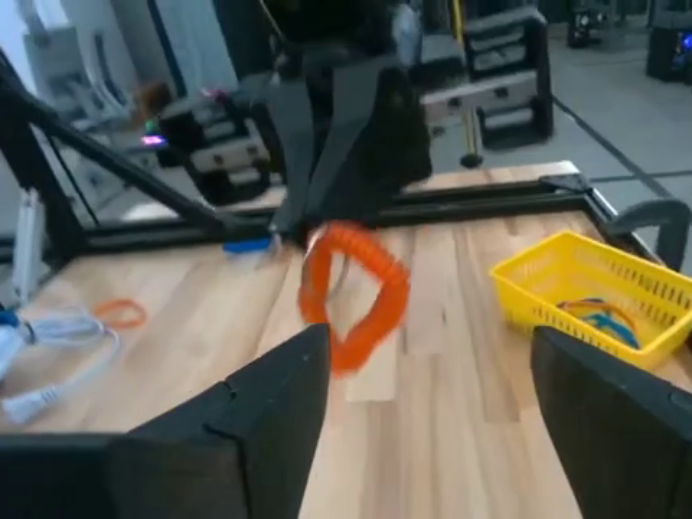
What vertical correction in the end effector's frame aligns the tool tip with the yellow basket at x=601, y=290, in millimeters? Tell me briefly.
The gripper should go 130 mm down.

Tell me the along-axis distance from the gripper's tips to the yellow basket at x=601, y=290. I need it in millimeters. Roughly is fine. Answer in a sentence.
Along the gripper's pointing direction, the yellow basket at x=601, y=290 lies ahead of the fingertips by 319 mm.

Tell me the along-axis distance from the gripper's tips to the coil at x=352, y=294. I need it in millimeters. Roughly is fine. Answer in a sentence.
Along the gripper's pointing direction, the coil at x=352, y=294 lies ahead of the fingertips by 377 mm.

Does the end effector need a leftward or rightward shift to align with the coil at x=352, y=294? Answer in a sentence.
Relative to the end effector, the coil at x=352, y=294 falls on the left.

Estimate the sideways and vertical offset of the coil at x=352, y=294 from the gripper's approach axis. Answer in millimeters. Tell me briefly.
It's 59 mm left and 161 mm down.

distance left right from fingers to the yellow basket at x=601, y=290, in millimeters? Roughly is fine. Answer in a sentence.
Seen from the wrist camera, the yellow basket at x=601, y=290 is offset from the fingertips by 190 mm right.

